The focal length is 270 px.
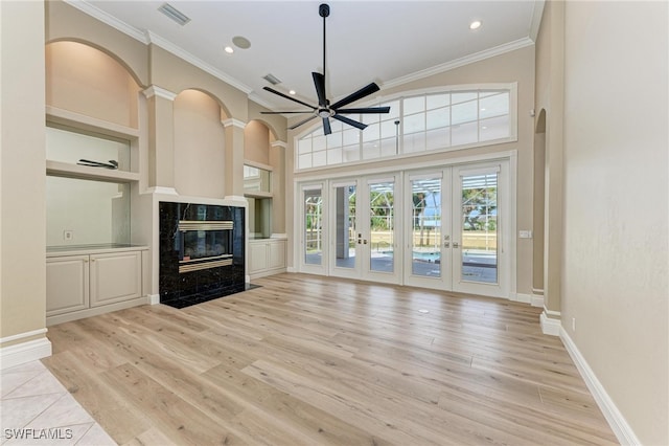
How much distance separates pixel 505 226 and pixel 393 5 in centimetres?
375

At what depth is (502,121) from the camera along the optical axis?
466 cm

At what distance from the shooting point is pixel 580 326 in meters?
2.42

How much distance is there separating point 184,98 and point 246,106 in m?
1.22

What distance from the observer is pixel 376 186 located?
600cm

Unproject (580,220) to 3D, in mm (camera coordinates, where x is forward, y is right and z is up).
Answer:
(2479, 2246, 24)

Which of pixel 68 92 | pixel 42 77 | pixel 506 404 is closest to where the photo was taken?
pixel 506 404

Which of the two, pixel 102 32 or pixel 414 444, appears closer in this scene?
pixel 414 444

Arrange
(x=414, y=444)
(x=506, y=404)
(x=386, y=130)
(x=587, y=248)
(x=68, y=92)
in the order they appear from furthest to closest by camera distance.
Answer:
(x=386, y=130)
(x=68, y=92)
(x=587, y=248)
(x=506, y=404)
(x=414, y=444)

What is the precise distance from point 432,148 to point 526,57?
194 centimetres

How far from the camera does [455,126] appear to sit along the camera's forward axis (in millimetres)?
5086

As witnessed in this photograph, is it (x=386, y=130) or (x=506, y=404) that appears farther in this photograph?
(x=386, y=130)

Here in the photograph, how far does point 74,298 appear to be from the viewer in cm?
361

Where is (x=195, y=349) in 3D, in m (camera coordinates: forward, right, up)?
(2.76, -1.41, -1.28)

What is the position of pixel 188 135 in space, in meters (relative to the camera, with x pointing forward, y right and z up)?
(5.25, -2.82, 1.69)

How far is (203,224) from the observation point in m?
5.07

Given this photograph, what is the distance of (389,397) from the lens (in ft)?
6.56

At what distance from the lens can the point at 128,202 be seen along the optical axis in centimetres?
462

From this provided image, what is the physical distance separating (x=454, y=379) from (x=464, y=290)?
3068 mm

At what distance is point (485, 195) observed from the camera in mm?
4809

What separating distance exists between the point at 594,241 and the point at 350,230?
4583 mm

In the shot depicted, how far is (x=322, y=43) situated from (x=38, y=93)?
3697 mm
